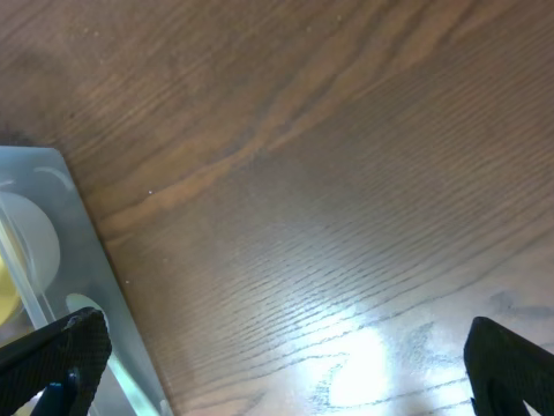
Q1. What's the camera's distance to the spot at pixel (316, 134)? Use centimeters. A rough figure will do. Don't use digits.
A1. twenty-eight centimetres

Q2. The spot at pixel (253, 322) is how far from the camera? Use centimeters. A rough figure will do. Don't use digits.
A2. thirty-two centimetres

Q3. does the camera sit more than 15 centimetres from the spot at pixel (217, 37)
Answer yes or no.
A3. yes

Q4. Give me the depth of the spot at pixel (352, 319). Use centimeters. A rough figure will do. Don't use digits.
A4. thirty-one centimetres

